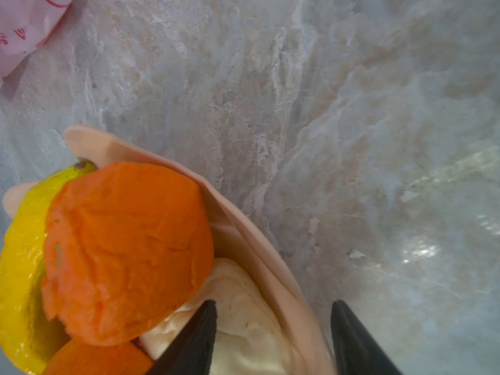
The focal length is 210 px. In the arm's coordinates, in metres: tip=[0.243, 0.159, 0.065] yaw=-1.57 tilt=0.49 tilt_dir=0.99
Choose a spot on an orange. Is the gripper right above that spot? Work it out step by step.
Orange: pixel (95, 281)
Where the gripper would land: (303, 256)
Error right in the image ≈ -0.047 m
Error up in the image ≈ 0.026 m, ignoring height (the point only appears below the landing spot because of the viewpoint)
Image right, in the arm's axes = (cos(yaw), sin(yaw)) = (cos(-1.57), sin(-1.57)) = (0.001, -1.000)
Image up, in the arm's axes = (-sin(yaw), cos(yaw)) = (1.000, 0.001)
Move = error right × image right + error up × image up = -0.047 × (0.001, -1.000) + 0.026 × (1.000, 0.001) = (0.026, 0.047) m
New position = tip + move = (0.243, 0.159) + (0.026, 0.047) = (0.269, 0.206) m
Length of the move = √(0.026² + 0.047²) = 0.054 m
Lined up (within 0.02 m)? 0.054 ≥ 0.02, so no
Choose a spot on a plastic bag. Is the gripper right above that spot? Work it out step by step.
Plastic bag: pixel (19, 21)
Where the gripper would land: (303, 256)
Error right in the image ≈ -0.176 m
Error up in the image ≈ 0.140 m
Image right, in the arm's axes = (cos(yaw), sin(yaw)) = (cos(-1.57), sin(-1.57)) = (0.001, -1.000)
Image up, in the arm's axes = (-sin(yaw), cos(yaw)) = (1.000, 0.001)
Move = error right × image right + error up × image up = -0.176 × (0.001, -1.000) + 0.140 × (1.000, 0.001) = (0.140, 0.176) m
New position = tip + move = (0.243, 0.159) + (0.140, 0.176) = (0.383, 0.335) m
Length of the move = √(0.140² + 0.176²) = 0.225 m
Lined up (within 0.02 m)? 0.225 ≥ 0.02, so no
